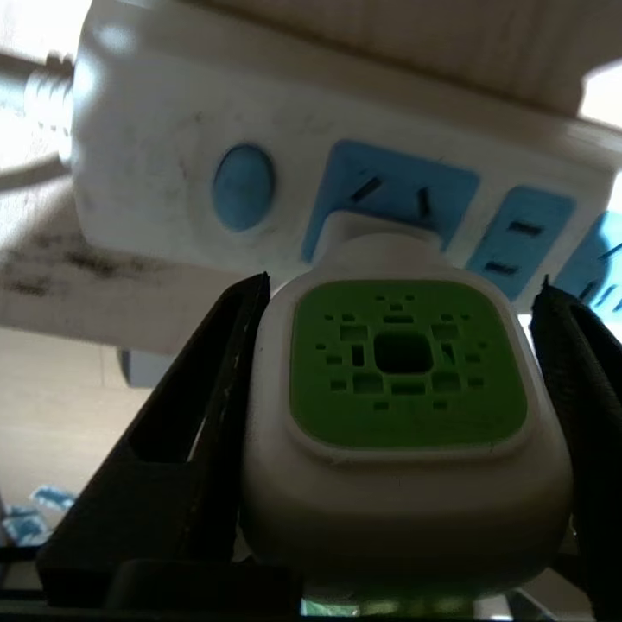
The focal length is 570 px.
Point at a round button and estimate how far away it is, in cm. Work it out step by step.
Position in the image: (243, 187)
Edge pixels: (243, 143), (243, 230)
Size in the image = 230 - 143 = 87 px
True size ≈ 2.0 cm
Depth = focal length × true size / size in the image = 570 × 2.0 / 87 = 13.1 cm
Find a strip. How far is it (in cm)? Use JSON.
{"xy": [167, 173], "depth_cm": 12.7}
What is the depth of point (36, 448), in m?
1.517
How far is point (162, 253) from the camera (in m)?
0.141
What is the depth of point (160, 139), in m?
0.122
